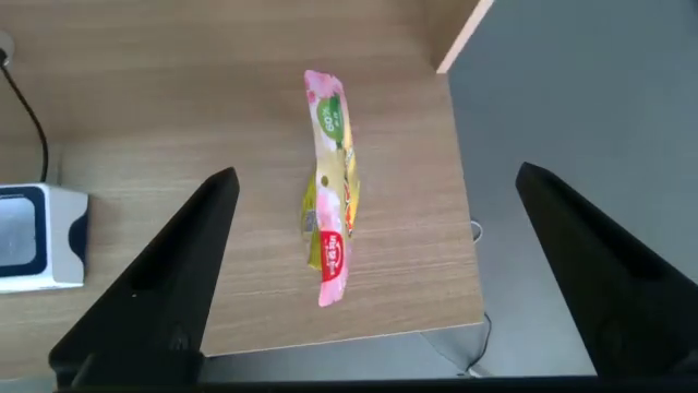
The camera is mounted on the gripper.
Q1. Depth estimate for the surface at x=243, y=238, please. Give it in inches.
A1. Around 17 in.

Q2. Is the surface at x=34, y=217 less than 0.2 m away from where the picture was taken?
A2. no

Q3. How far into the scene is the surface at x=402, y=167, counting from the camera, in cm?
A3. That's 47 cm.

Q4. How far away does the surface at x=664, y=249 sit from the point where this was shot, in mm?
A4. I'd estimate 1239 mm.

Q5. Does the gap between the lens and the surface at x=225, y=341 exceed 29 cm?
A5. yes

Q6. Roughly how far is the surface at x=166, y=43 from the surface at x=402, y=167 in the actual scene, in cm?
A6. Around 35 cm, point to point.

